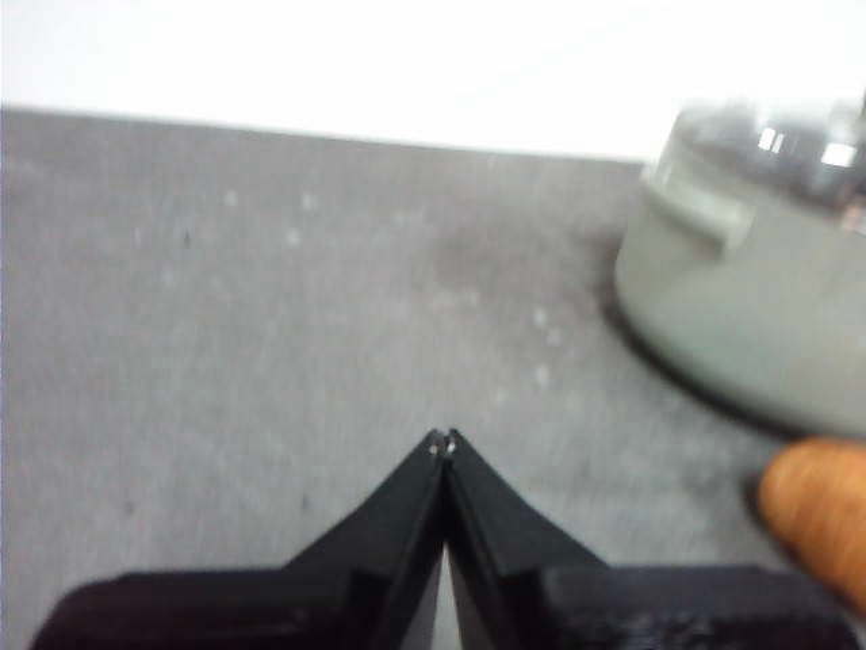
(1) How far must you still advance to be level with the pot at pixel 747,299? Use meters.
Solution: The pot at pixel 747,299 is 0.208 meters ahead.
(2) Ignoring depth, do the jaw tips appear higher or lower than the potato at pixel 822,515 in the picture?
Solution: In the picture, the jaw tips appear higher than the potato at pixel 822,515.
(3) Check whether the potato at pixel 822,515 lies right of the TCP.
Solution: yes
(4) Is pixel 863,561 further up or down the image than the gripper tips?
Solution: Pixel 863,561 is further down in the image.
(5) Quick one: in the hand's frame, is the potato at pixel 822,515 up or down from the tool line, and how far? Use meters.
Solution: In the gripper frame, the vertical correction needed to align with the potato at pixel 822,515 is 0.107 meters down.
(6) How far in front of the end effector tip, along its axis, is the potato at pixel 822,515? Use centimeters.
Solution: I'd say 11.7 centimeters.
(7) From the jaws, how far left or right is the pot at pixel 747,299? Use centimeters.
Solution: 16.8 centimeters to the right to line up with the pot at pixel 747,299.
